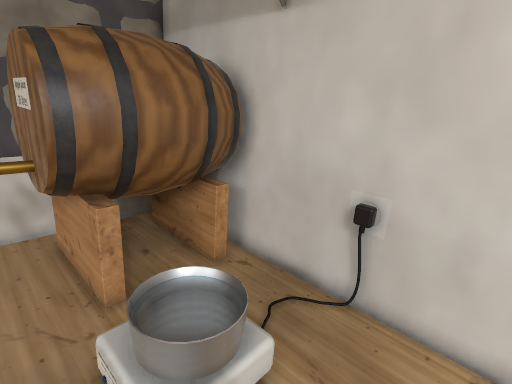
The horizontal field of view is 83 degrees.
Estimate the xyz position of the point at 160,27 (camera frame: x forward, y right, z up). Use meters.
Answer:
(0.918, -0.303, 0.522)

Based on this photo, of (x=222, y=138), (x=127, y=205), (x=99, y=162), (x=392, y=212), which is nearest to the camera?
(x=99, y=162)

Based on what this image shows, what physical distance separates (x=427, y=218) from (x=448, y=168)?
0.089 m

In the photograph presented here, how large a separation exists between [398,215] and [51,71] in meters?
0.606

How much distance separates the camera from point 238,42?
2.341ft

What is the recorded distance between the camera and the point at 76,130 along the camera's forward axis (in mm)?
450

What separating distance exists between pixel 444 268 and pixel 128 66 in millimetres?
630

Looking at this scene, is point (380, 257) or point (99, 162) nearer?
point (99, 162)

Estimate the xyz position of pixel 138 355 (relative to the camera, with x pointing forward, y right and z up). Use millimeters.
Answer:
(352, -143, -199)

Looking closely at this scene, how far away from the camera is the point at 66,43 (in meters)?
0.456

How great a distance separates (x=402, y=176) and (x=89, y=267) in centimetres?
61.8

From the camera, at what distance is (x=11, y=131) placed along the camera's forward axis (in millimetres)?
719

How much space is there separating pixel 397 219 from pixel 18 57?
70.1 centimetres

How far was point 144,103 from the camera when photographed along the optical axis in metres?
0.498

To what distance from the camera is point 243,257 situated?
0.763 m

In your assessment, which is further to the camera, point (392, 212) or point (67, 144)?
point (392, 212)

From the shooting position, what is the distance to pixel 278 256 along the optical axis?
74.1 cm

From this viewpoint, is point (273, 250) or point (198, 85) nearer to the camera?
point (198, 85)

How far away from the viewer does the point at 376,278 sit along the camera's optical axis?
1.861 feet

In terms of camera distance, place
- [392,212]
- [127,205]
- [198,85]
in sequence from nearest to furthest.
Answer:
1. [392,212]
2. [198,85]
3. [127,205]

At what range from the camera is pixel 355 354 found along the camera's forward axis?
1.585ft

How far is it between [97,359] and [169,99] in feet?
1.395

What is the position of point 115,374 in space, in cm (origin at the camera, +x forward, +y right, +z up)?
(35.4, -17.2, -22.4)
